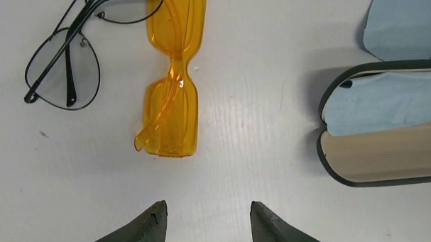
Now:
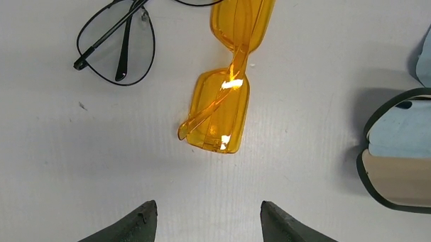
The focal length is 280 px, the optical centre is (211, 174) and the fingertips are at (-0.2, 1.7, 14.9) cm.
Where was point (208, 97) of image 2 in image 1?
[157, 106]
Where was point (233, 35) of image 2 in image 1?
[169, 44]
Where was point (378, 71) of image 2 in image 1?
[326, 51]
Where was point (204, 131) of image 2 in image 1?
[159, 139]
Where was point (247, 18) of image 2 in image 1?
[176, 27]
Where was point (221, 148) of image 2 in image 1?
[179, 152]
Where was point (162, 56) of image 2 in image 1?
[107, 76]
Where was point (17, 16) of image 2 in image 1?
out of view
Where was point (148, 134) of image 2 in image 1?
[108, 150]
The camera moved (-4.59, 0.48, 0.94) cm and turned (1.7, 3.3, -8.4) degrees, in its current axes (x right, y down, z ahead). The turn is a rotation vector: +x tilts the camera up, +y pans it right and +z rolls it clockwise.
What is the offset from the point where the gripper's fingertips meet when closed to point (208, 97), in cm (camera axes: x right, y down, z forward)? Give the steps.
Match in image 1: (157, 106)
Lens distortion: small
With the camera's turn undone = (157, 106) rotated by (-1.7, -3.3, 8.4) degrees = (151, 106)
Shift in x = 151 - 208 = -57 px
Pixels from centre = 151 - 211 = -60 px
Depth = (focal length * move right - pixels from centre * move ahead) / shift = (280 * (-4.59) - (-60) * 0.94) / (-57) = (-1285.2 - (-56.4)) / (-57) = -1228.8 / (-57) = 21.6 cm
Right of the camera = (x - centre x) * depth / focal length = (208 - 211) * 21.6 / 280 = -0.2 cm
Down from the camera = (y - centre y) * depth / focal length = (97 - 174) * 21.6 / 280 = -5.9 cm
From the fingertips = (right, down, depth) - fingertips = (-0.2, -5.9, 21.6) - (-0.2, 1.7, 14.9) = (0.0, -7.6, 6.7) cm
If I closed now, would that point be between the fingertips? no
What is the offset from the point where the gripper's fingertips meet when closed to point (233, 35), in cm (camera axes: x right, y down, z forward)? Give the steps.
Match in image 1: (169, 44)
Lens distortion: small
With the camera's turn undone = (169, 44) rotated by (-1.7, -3.3, 8.4) degrees = (172, 47)
Shift in x = 172 - 233 = -61 px
Pixels from centre = 172 - 211 = -39 px
Depth = (focal length * move right - pixels from centre * move ahead) / shift = (280 * (-4.59) - (-39) * 0.94) / (-61) = (-1285.2 - (-36.66)) / (-61) = -1248.54 / (-61) = 20.5 cm
Right of the camera ~ 1.7 cm
Down from the camera ~ -10.3 cm
From the fingertips = (right, down, depth) - fingertips = (1.7, -10.3, 20.5) - (-0.2, 1.7, 14.9) = (1.9, -12.0, 5.6) cm
If I closed now, would that point be between the fingertips? no
